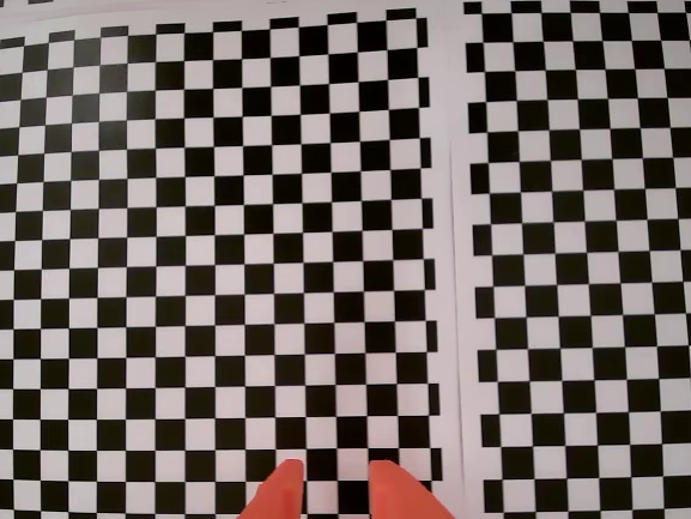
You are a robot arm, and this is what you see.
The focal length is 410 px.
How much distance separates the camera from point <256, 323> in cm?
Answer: 8.9 cm
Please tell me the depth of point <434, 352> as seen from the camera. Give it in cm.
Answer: 8.6 cm
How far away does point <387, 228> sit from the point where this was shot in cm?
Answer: 8.9 cm
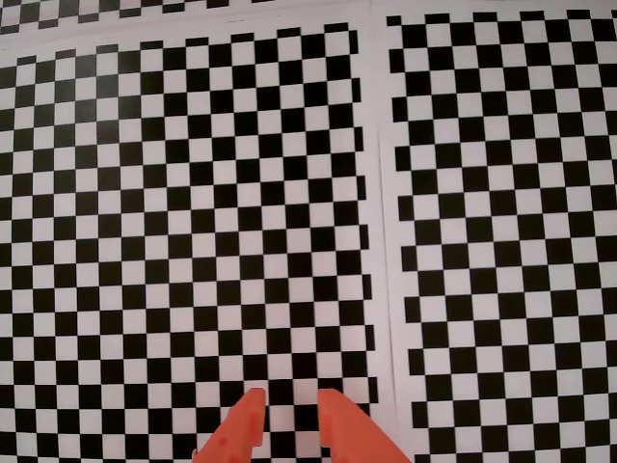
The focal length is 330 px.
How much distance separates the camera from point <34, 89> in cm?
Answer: 9.5 cm
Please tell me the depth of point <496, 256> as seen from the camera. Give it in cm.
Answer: 8.5 cm
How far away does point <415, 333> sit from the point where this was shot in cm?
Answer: 8.6 cm
